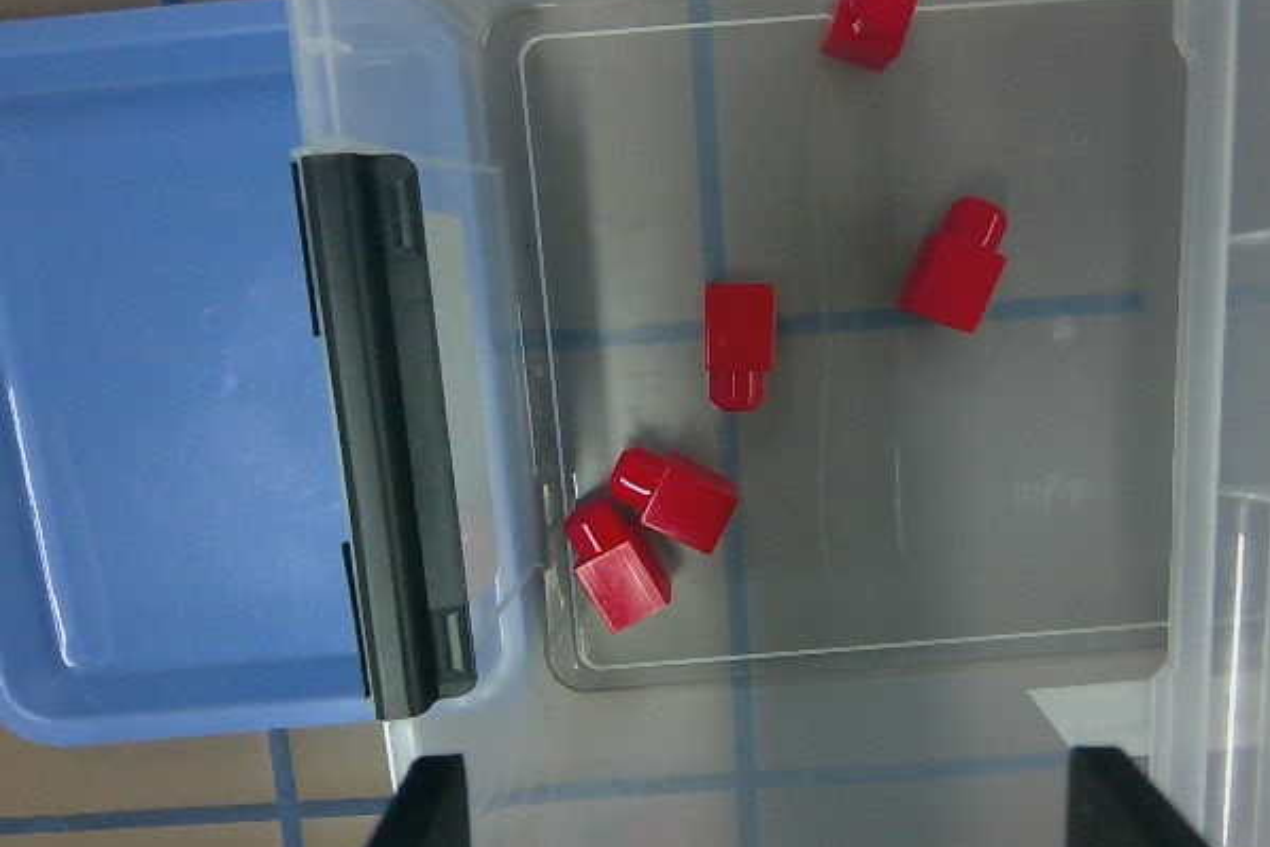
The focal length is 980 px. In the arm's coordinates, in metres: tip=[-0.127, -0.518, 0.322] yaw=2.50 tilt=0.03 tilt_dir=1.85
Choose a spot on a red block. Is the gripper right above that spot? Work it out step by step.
Red block: at (687, 499)
Where the gripper would land: (702, 453)
Gap right in the image: about -0.008 m
Gap up in the image: about -0.015 m
Image right, in the arm's axes = (cos(yaw), sin(yaw)) = (cos(2.50), sin(2.50)) = (-0.801, 0.598)
Image up, in the arm's axes = (-sin(yaw), cos(yaw)) = (-0.598, -0.801)
Move = gap right * image right + gap up * image up = -0.008 * (-0.801, 0.598) + (-0.015) * (-0.598, -0.801) = (0.015, 0.007) m
Goal = tip + move = (-0.127, -0.518) + (0.015, 0.007) = (-0.112, -0.511) m
Length of the move = sqrt(0.015^2 + 0.007^2) = 0.017 m
Lined up (within 0.02 m)? 0.017 < 0.02, so yes
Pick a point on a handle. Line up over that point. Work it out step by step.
Handle: at (355, 200)
Where the gripper would land: (702, 453)
Gap right in the image: about -0.105 m
Gap up in the image: about 0.106 m
Image right, in the arm's axes = (cos(yaw), sin(yaw)) = (cos(2.50), sin(2.50)) = (-0.801, 0.598)
Image up, in the arm's axes = (-sin(yaw), cos(yaw)) = (-0.598, -0.801)
Move = gap right * image right + gap up * image up = -0.105 * (-0.801, 0.598) + 0.106 * (-0.598, -0.801) = (0.021, -0.148) m
Goal = tip + move = (-0.127, -0.518) + (0.021, -0.148) = (-0.106, -0.666) m
Length of the move = sqrt(0.021^2 + (-0.148)^2) = 0.149 m
Already lined up (within 0.02 m)? 0.149 >= 0.02, so no
